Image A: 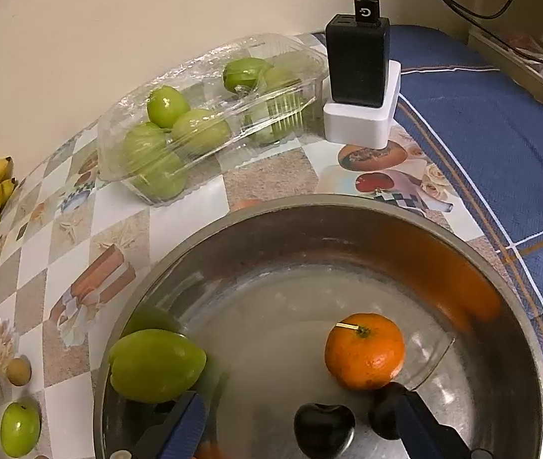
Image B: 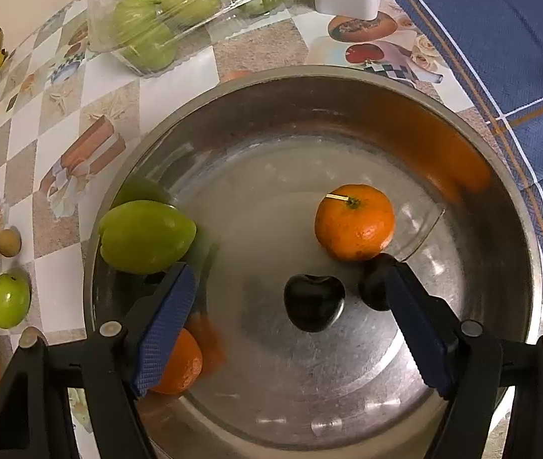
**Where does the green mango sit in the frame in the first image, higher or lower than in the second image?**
lower

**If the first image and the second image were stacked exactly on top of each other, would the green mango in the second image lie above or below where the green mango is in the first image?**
above

